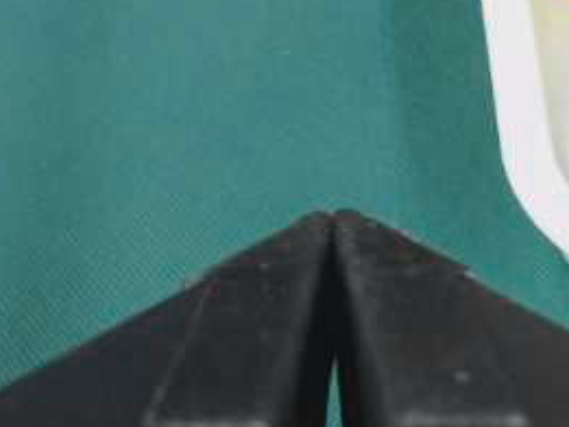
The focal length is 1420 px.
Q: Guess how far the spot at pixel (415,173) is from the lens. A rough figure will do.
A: Around 32 cm
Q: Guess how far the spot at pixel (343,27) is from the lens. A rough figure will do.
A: Around 34 cm
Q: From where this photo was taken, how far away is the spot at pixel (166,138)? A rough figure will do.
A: Around 32 cm
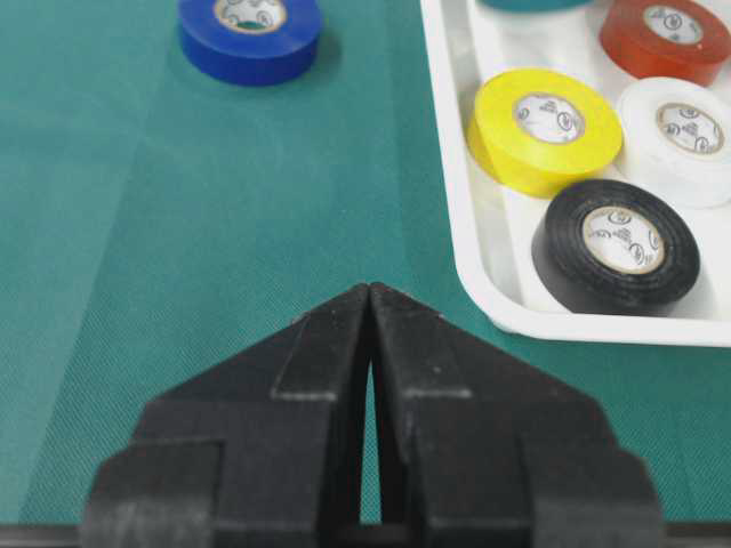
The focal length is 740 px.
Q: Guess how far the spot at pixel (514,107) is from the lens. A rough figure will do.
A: Around 37 cm
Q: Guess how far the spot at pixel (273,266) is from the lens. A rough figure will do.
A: Around 32 cm
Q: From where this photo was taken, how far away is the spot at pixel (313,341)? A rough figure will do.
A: Around 11 cm
